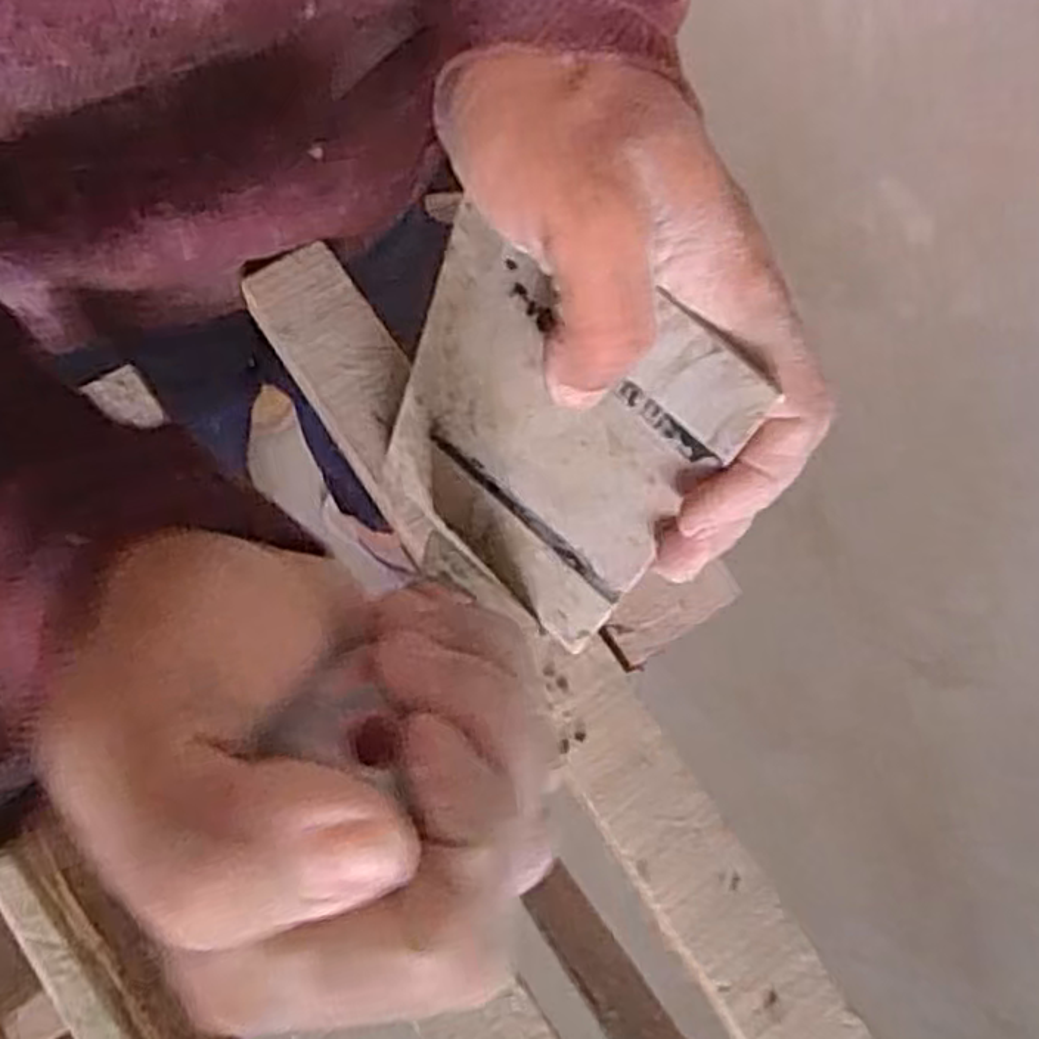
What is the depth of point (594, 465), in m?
0.297
